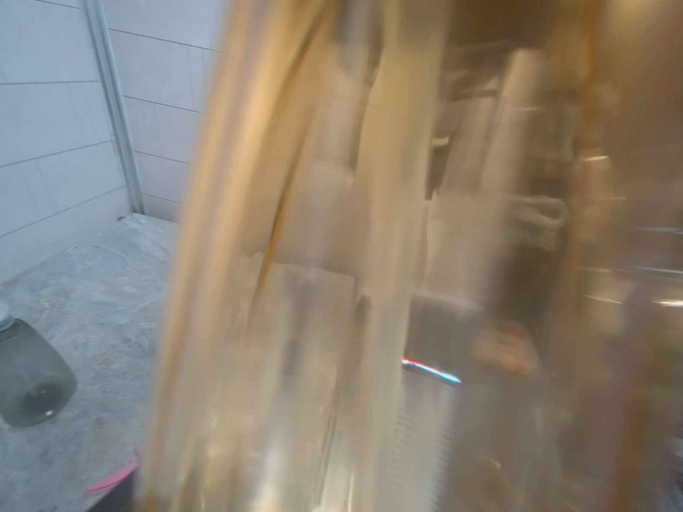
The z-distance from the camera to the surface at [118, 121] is 73.9 cm.
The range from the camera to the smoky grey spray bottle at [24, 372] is 41.7 cm.
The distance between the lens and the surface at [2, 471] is 32.4 cm.
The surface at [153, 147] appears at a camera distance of 77.1 cm.
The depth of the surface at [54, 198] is 64.6 cm.
